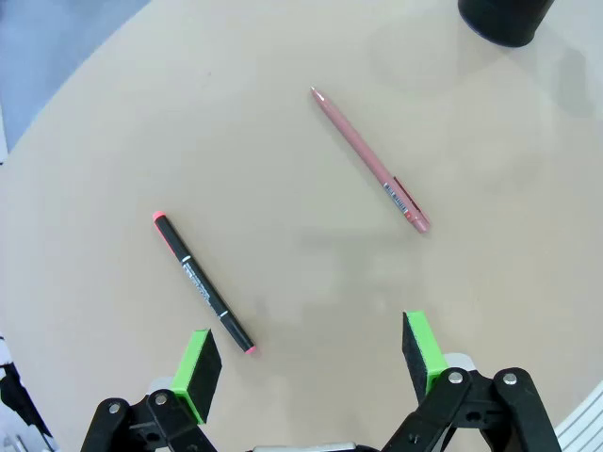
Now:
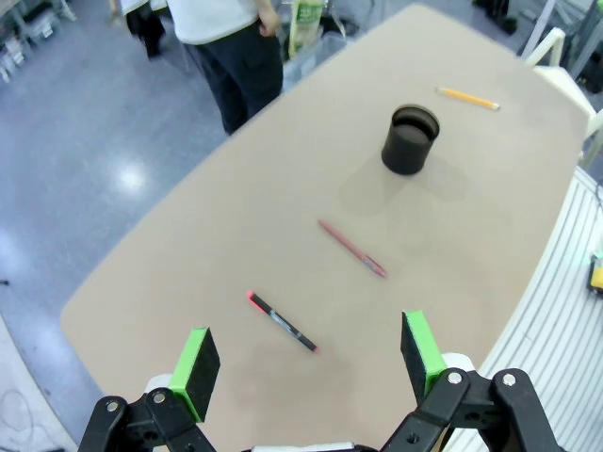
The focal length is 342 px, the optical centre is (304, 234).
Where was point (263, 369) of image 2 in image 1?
[162, 355]
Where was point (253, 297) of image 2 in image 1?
[162, 221]
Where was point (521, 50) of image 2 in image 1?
out of view
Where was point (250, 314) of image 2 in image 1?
[156, 250]
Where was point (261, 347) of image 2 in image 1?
[163, 318]
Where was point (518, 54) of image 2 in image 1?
out of view
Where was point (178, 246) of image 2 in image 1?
[88, 126]
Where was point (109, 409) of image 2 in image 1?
on the gripper
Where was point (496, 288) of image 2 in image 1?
out of view
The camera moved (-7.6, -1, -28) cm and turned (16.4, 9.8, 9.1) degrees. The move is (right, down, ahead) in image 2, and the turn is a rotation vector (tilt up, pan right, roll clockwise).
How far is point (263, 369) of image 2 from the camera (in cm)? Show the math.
In image 1: (162, 355)
Lens distortion: too large to triangulate
Estimated depth ≈ 47.7 cm
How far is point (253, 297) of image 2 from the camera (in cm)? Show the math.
In image 1: (162, 221)
Lens distortion: too large to triangulate
Estimated depth ≈ 50.9 cm
